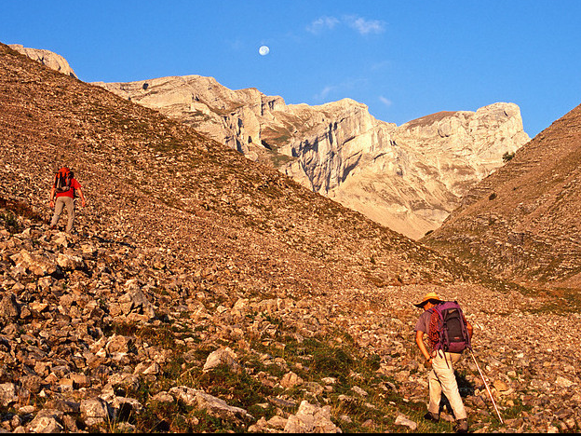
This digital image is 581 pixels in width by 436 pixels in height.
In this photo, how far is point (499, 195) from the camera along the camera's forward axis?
62778mm

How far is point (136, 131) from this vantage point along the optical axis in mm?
33702

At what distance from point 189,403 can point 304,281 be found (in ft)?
37.0

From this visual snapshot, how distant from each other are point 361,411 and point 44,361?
589cm

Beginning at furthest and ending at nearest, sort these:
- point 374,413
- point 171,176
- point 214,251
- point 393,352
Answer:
1. point 171,176
2. point 214,251
3. point 393,352
4. point 374,413

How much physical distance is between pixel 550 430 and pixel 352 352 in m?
4.99

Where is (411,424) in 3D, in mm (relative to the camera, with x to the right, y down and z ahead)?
(2287, 3904, 9016)

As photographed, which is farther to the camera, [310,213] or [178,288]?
[310,213]

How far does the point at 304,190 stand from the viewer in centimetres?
3298

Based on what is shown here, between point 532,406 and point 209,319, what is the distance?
8.27 meters

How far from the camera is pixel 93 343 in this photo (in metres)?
10.0

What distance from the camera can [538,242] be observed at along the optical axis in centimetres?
4623

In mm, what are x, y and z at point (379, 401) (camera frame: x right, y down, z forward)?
(1900, 3896, 10177)

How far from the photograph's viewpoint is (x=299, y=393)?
9.60 meters

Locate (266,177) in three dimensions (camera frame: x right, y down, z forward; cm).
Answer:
(-155, -269, 3196)

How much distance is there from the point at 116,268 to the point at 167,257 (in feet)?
8.64

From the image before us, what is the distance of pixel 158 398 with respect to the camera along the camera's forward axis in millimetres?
8152

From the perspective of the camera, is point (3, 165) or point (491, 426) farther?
point (3, 165)

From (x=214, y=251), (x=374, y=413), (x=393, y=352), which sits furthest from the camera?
(x=214, y=251)

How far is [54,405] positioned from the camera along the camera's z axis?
738cm

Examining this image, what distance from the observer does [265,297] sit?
16.5 meters

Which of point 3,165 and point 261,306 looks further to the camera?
point 3,165

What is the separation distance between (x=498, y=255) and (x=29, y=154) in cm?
4076
